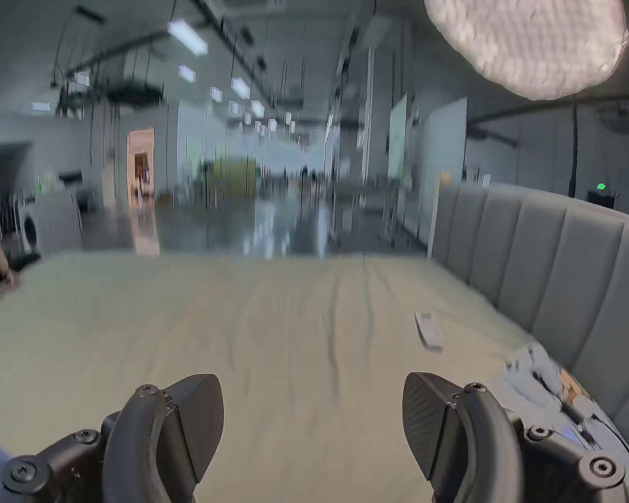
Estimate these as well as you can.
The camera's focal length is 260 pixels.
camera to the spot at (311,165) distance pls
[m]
6.66 m.
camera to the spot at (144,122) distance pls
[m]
5.51 m.
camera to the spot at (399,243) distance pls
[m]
3.23 m.
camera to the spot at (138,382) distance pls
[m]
0.33 m.
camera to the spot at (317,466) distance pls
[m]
0.24 m.
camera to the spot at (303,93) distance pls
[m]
6.11 m.
